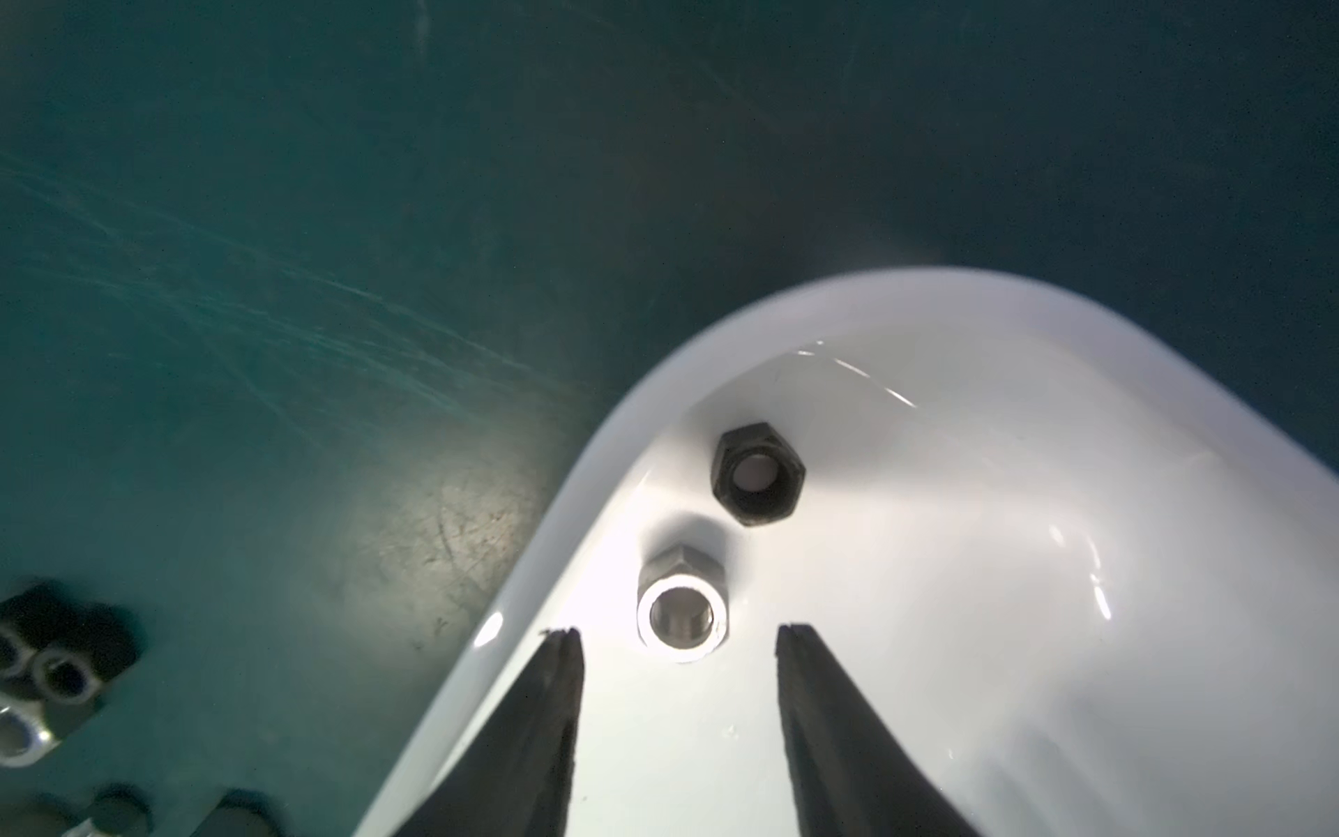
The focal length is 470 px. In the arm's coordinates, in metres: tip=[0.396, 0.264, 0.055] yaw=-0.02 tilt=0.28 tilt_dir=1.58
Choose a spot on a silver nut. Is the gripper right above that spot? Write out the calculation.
Silver nut: at (681, 613)
Spot straight below the gripper: (686, 597)
Error right in the image ≈ -0.001 m
Error up in the image ≈ -0.004 m
Image right, in the arm's axes = (cos(yaw), sin(yaw)) = (cos(-0.02), sin(-0.02)) = (1.000, -0.020)
Image up, in the arm's axes = (-sin(yaw), cos(yaw)) = (0.020, 1.000)
Move = error right × image right + error up × image up = -0.001 × (1.000, -0.020) + (-0.004) × (0.020, 1.000) = (-0.001, -0.004) m
Goal = tip + move = (0.396, 0.264) + (-0.001, -0.004) = (0.395, 0.260) m
Length of the move = √((-0.001)² + (-0.004)²) = 0.004 m
Lined up (within 0.02 m)? 0.004 < 0.02, so yes
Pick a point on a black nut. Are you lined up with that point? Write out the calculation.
Black nut: at (759, 476)
Spot straight below the gripper: (686, 597)
Error right in the image ≈ 0.017 m
Error up in the image ≈ 0.031 m
Image right, in the arm's axes = (cos(yaw), sin(yaw)) = (cos(-0.02), sin(-0.02)) = (1.000, -0.020)
Image up, in the arm's axes = (-sin(yaw), cos(yaw)) = (0.020, 1.000)
Move = error right × image right + error up × image up = 0.017 × (1.000, -0.020) + 0.031 × (0.020, 1.000) = (0.018, 0.031) m
Goal = tip + move = (0.396, 0.264) + (0.018, 0.031) = (0.414, 0.295) m
Length of the move = √(0.018² + 0.031²) = 0.036 m
Lined up (within 0.02 m)? 0.036 ≥ 0.02, so no
